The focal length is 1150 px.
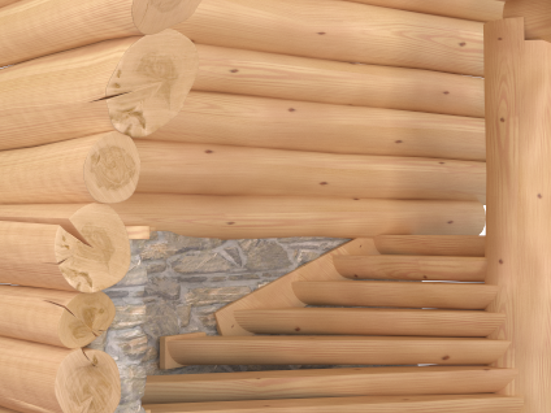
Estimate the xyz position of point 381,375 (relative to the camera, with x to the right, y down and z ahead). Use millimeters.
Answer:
(678, 1087, 7378)

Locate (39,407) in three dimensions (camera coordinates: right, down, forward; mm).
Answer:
(-1217, 1036, 5925)

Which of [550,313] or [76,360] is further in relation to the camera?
[550,313]

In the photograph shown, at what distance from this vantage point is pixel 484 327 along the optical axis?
7.77m

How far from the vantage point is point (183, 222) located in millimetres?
7674

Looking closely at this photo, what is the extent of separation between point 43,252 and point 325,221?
2989 mm

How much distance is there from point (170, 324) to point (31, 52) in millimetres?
2170

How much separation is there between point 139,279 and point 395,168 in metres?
3.21

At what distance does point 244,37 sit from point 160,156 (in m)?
1.08

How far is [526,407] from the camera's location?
25.1ft

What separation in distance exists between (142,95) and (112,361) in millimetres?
1368

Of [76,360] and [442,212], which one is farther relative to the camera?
[442,212]

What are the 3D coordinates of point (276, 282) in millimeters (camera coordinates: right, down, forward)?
(4, 541, 8193)

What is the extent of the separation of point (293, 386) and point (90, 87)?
2499 mm

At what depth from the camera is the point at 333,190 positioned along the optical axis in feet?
27.6

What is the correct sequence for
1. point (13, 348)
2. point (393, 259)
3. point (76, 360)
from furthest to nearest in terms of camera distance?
point (393, 259)
point (13, 348)
point (76, 360)

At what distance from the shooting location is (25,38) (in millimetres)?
6235

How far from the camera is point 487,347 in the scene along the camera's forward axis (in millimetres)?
7685

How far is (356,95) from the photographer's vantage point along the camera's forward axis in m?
8.59

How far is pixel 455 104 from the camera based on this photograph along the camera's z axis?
9236 mm

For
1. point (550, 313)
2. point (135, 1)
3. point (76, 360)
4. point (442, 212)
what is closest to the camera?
point (135, 1)

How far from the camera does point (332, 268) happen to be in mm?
8509

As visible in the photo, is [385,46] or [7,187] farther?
[385,46]
